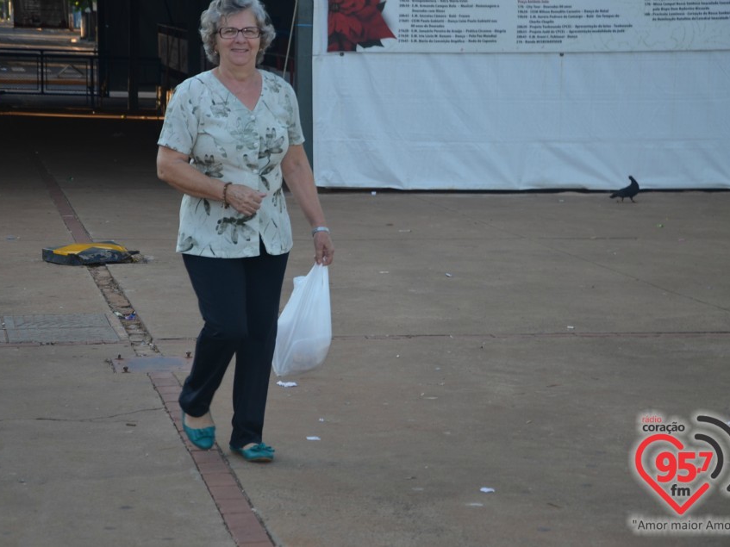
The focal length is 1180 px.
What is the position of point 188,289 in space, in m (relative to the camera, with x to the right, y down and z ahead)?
(-1.20, 0.11, 8.03)

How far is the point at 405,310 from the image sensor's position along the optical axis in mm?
7583

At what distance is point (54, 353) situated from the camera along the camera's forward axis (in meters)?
6.30

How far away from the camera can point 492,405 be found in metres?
5.56

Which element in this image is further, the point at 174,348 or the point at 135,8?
the point at 135,8

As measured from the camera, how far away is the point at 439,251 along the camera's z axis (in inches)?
385

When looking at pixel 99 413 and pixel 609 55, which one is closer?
pixel 99 413

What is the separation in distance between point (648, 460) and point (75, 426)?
2411 millimetres

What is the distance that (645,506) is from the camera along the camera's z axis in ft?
14.0

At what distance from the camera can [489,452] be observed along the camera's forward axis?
16.0 ft

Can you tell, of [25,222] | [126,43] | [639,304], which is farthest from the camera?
[126,43]

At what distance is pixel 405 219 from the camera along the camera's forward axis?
1169 centimetres

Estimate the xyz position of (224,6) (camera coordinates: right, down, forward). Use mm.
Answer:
(-523, -995, 4388)

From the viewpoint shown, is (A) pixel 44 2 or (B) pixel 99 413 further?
(A) pixel 44 2

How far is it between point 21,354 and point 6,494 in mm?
2095

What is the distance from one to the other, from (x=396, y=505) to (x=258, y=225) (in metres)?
1.16

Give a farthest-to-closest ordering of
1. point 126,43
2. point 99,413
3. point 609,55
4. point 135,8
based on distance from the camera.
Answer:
point 126,43
point 135,8
point 609,55
point 99,413

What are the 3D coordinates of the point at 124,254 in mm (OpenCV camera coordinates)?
(-1832, -144, 8967)

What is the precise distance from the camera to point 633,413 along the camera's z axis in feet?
17.8

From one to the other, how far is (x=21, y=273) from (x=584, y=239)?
4.94m

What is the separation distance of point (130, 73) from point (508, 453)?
21.3 metres

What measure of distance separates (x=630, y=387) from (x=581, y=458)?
1.17 m

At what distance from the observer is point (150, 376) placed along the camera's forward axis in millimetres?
5907
